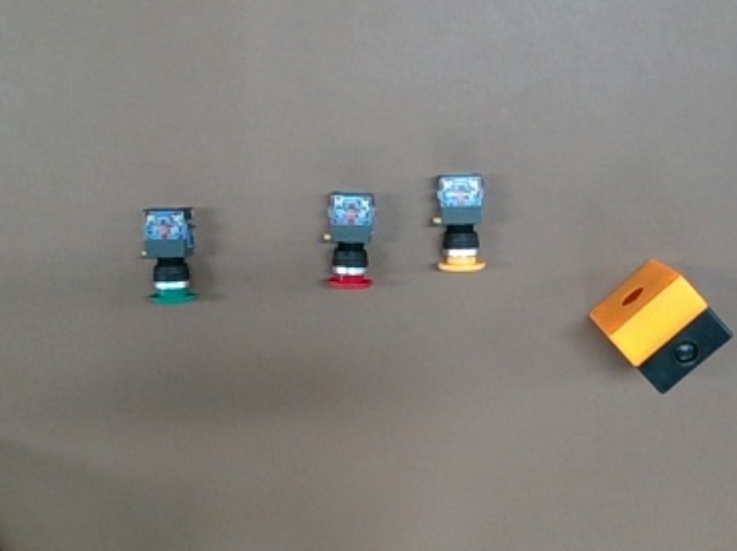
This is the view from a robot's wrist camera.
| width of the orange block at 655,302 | 7.2 cm |
